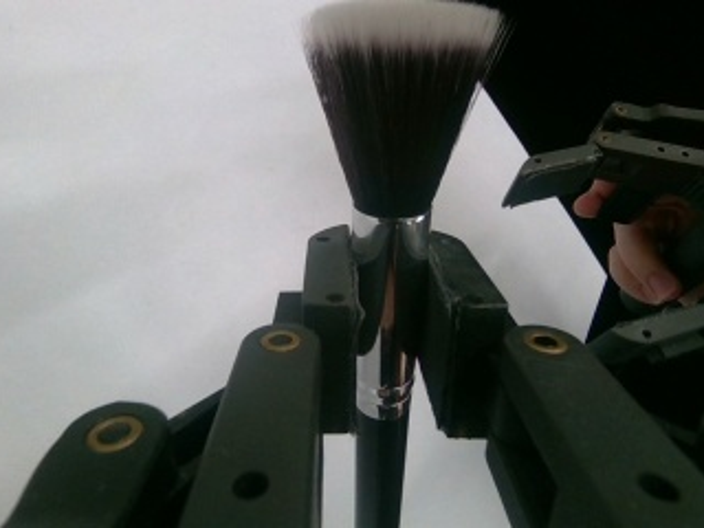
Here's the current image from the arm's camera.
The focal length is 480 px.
(1) From this vantage point, how far off is the brush near (386, 306), in cm? Spell it out.
Solution: Nine centimetres.
(2) What's the z-distance of the surface at (67, 394) from the camera, in cm? Spell it out.
Solution: Fourteen centimetres.
(3) If I'm looking through this camera, how far away is the surface at (84, 115), in cm? Spell it out.
Solution: Eighteen centimetres.
(4) How long would a straight line from the brush near (386, 306) to the surface at (432, 56) be, in cm? Spell it out.
Solution: Four centimetres.
(5) How far does the surface at (311, 287) lie from the point of view of this shot, in cm? Spell it out.
Solution: Eight centimetres.
(6) Check: the surface at (478, 368) nearer than 3 centimetres to camera? Answer yes or no.
Solution: No.
(7) What distance is the surface at (306, 337) from the camera at, in cm? Spell it out.
Solution: Seven centimetres.
(8) Which one's nearer, the surface at (432, 56) or the surface at (434, 245)?
Solution: The surface at (432, 56).
